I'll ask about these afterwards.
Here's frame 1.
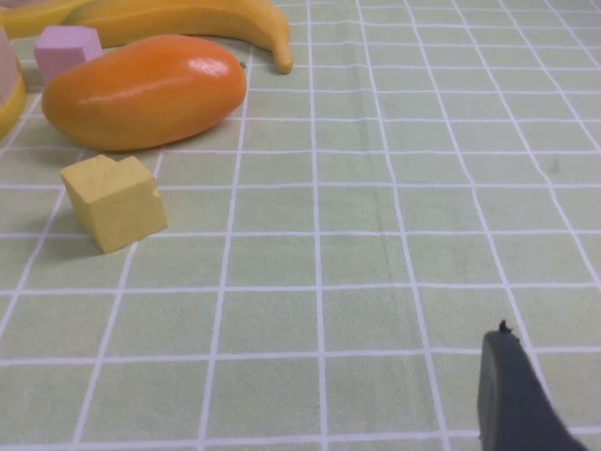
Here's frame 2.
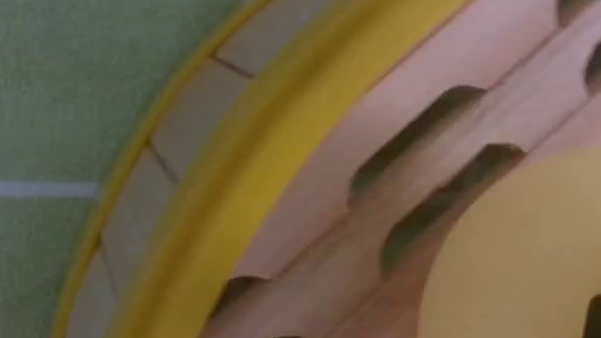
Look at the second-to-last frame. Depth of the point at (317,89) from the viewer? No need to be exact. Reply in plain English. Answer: 423 millimeters.
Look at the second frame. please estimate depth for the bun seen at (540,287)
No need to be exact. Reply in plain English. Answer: Roughly 118 millimeters from the viewpoint.
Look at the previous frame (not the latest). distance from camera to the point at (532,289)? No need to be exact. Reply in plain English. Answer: 276 millimeters, roughly.
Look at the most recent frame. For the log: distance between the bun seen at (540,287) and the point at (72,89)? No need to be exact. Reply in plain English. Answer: Somewhere around 82 millimeters.
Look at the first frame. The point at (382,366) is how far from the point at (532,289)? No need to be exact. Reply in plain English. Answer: Approximately 90 millimeters.
